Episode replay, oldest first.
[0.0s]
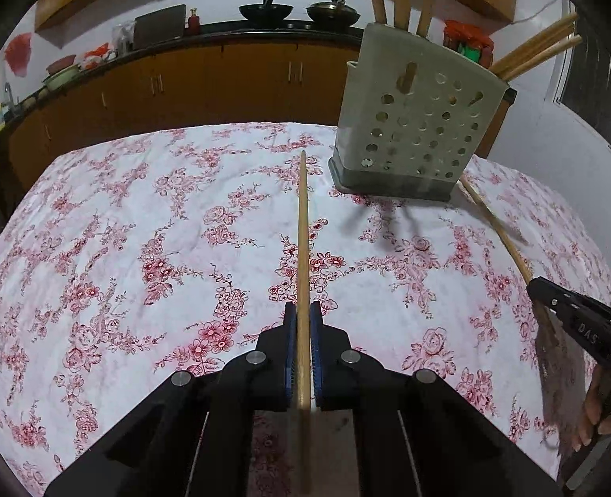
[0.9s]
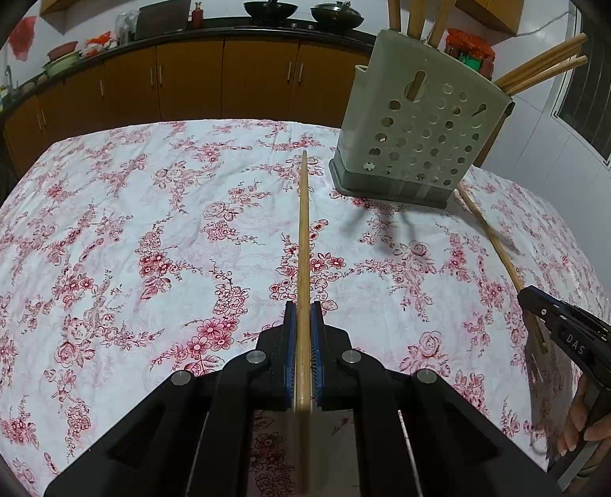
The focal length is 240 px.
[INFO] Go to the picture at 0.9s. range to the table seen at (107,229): 141 mm.
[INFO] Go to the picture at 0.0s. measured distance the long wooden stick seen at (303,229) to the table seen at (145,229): 122 mm.
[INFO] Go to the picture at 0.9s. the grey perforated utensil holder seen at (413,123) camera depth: 156 mm.
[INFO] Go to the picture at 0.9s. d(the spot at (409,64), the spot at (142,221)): 220 mm.
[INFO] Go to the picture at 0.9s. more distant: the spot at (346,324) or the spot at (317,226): The spot at (317,226).
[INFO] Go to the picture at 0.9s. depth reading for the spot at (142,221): 153 mm.
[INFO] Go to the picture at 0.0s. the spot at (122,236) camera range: 151 mm.
